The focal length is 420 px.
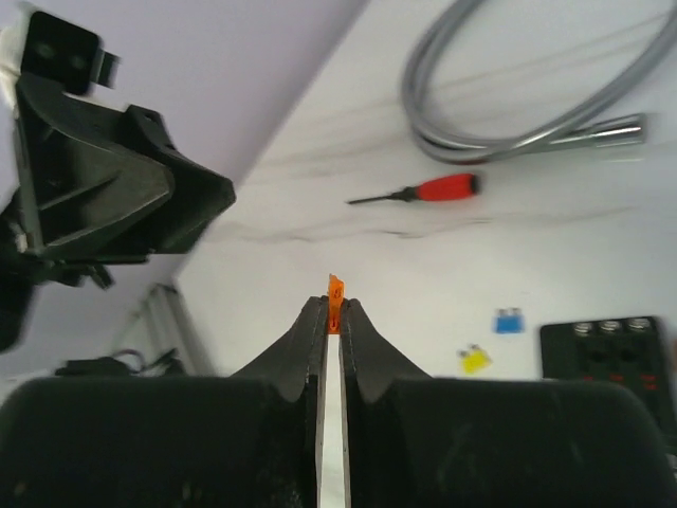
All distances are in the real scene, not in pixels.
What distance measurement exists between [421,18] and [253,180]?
1.141ft

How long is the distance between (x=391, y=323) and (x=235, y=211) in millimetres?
408

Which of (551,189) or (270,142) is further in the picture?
(270,142)

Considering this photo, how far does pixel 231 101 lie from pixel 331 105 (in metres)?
0.176

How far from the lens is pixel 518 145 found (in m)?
0.343

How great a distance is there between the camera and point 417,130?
438 millimetres

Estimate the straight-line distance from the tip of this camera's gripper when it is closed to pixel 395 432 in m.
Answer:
0.117

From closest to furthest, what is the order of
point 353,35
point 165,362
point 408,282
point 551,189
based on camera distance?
1. point 551,189
2. point 408,282
3. point 165,362
4. point 353,35

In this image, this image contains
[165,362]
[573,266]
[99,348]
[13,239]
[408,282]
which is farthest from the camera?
[99,348]

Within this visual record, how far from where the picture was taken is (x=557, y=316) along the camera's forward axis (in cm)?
28.7

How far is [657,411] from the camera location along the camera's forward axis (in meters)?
0.216

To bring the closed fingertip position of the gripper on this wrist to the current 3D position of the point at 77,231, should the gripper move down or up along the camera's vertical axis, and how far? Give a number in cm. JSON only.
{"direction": "up", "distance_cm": 3.0}

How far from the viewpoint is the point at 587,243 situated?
0.964 ft

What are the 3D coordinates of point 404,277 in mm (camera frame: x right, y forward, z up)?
(59, 391, -20)

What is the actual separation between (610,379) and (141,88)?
0.662m

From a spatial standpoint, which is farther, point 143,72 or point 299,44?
point 299,44

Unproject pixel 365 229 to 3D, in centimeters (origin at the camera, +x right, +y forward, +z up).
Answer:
(2.6, 45.4, 3.0)

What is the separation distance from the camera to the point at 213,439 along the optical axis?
30 mm

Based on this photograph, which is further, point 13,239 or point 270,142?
point 270,142

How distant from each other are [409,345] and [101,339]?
2.018 ft

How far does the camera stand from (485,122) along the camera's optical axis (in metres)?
0.404

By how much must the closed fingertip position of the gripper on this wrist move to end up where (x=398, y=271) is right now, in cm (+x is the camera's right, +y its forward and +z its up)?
(6.0, 25.1, 0.4)

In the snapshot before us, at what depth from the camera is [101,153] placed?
7.75 inches

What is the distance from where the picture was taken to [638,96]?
12.17 inches

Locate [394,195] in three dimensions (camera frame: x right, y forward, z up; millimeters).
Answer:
(55, 433, 64)

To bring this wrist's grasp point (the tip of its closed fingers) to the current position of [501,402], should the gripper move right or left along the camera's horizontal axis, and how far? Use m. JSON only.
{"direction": "right", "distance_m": 0.018}

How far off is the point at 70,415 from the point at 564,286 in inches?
12.46
